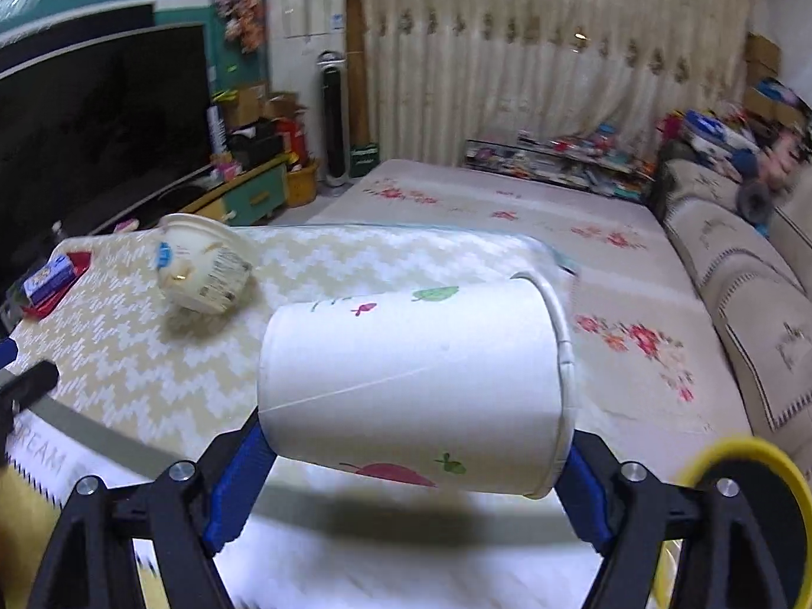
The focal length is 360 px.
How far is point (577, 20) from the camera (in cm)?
167.6
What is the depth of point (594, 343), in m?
0.97
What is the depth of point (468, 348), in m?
0.09
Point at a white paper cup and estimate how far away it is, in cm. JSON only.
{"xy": [441, 387], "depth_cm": 8.7}
